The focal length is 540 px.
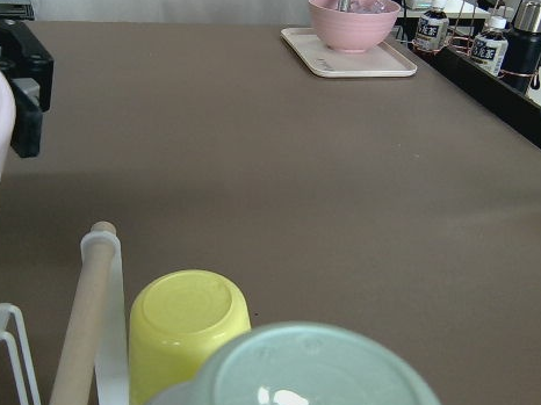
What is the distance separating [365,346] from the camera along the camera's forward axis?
129 mm

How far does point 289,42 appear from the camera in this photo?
116.7 cm

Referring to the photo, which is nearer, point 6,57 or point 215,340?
point 215,340

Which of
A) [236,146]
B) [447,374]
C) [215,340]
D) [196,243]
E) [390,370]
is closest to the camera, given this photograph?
[390,370]

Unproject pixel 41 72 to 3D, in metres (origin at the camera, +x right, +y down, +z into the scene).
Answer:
(-0.119, -0.067, 0.270)

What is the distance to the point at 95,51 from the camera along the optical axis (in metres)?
1.06

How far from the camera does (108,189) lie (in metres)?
0.64

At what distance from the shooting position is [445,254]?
1.912 ft

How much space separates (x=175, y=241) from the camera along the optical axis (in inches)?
22.16

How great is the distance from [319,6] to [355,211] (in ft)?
2.07

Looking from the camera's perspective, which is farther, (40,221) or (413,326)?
(40,221)

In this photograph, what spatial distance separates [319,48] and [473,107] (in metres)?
0.36

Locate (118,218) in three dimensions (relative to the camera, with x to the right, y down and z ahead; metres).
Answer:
(-0.168, 0.018, 0.588)

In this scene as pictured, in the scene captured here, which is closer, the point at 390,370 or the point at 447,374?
the point at 390,370

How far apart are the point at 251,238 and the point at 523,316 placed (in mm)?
270

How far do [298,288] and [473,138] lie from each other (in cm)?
46.3

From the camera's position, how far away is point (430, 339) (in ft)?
1.57

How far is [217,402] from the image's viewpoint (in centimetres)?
11.1

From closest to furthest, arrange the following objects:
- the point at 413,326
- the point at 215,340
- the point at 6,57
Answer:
the point at 215,340 → the point at 6,57 → the point at 413,326

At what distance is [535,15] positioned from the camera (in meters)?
1.05

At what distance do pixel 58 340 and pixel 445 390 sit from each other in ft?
1.02

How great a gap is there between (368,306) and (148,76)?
25.39 inches

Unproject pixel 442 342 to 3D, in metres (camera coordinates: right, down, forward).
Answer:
(0.148, 0.121, 0.477)
